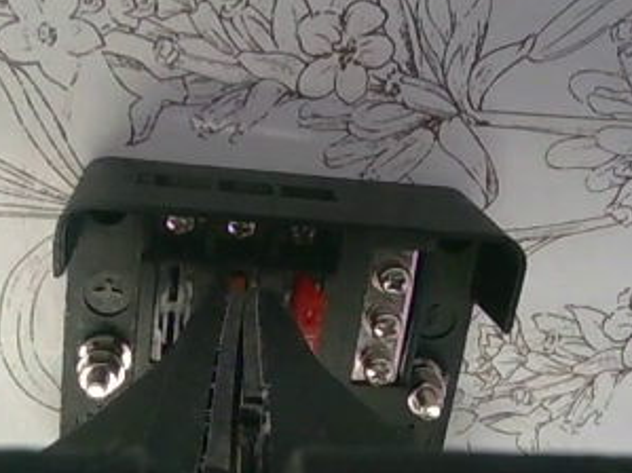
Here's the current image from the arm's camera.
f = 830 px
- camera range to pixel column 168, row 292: 16 cm
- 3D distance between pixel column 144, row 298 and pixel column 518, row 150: 9 cm
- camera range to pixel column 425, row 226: 16 cm
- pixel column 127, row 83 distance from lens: 17 cm
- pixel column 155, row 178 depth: 16 cm
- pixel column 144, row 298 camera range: 16 cm
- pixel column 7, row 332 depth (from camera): 19 cm
